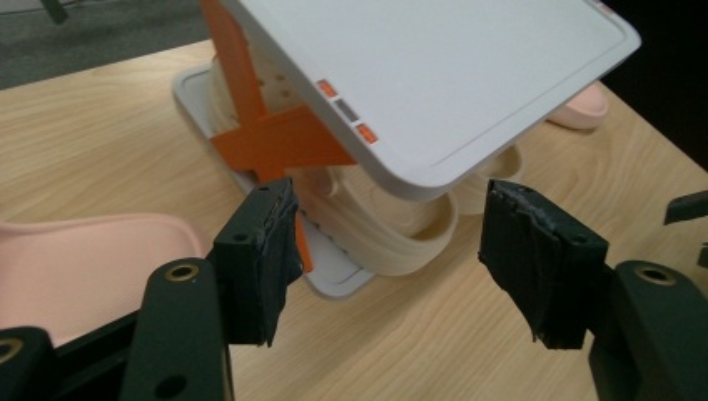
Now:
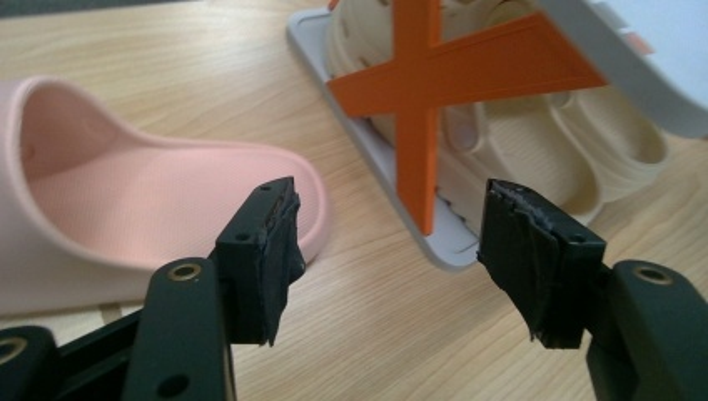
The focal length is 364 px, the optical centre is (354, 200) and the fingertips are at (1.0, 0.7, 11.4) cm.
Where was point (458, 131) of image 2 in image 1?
[317, 177]
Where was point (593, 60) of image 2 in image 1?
[343, 145]
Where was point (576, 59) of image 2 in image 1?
[337, 141]
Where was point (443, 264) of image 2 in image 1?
[328, 295]
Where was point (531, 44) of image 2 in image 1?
[311, 126]
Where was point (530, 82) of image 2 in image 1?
[325, 154]
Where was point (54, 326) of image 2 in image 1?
out of view
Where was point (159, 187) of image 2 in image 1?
[37, 272]
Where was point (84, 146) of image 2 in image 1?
out of view
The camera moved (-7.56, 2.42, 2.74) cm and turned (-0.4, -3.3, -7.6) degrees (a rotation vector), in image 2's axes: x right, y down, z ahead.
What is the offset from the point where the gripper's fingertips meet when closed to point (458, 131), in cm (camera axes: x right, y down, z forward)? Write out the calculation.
In image 1: (317, 177)
Lens distortion: small
Without the rotation = (317, 177) rotated by (0.4, 3.3, 7.6) degrees = (342, 171)
Shift in x = 342 - 458 = -116 px
Pixels from centre = 342 - 354 = -12 px
Depth = (focal length × move right - pixels from centre × move ahead) / shift = (364 × (-7.56) - (-12) × 2.74) / (-116) = (-2751.84 - (-32.88)) / (-116) = -2718.96 / (-116) = 23.4 cm
Right of the camera = (x - centre x) × depth / focal length = (458 - 354) × 23.4 / 364 = 6.7 cm
Down from the camera = (y - centre y) × depth / focal length = (131 - 200) × 23.4 / 364 = -4.4 cm
From the fingertips = (right, down, depth) - fingertips = (6.7, -4.4, 23.4) - (1.0, 0.7, 11.4) = (5.7, -5.1, 12.0) cm
Would closing now pinch that exact spot? no
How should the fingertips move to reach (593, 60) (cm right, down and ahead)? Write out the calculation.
In image 1: (343, 145)
Lens distortion: small
Without the rotation = (343, 145) rotated by (0.4, 3.3, 7.6) degrees = (371, 143)
Shift in x = 371 - 593 = -222 px
Pixels from centre = 371 - 354 = 17 px
Depth = (focal length × move right - pixels from centre × move ahead) / shift = (364 × (-7.56) - 17 × 2.74) / (-222) = (-2751.84 - 46.58) / (-222) = -2798.42 / (-222) = 12.6 cm
Right of the camera = (x - centre x) × depth / focal length = (593 - 354) × 12.6 / 364 = 8.3 cm
Down from the camera = (y - centre y) × depth / focal length = (60 - 200) × 12.6 / 364 = -4.8 cm
From the fingertips = (right, down, depth) - fingertips = (8.3, -4.8, 12.6) - (1.0, 0.7, 11.4) = (7.3, -5.5, 1.2) cm
Would closing now pinch that exact spot? no
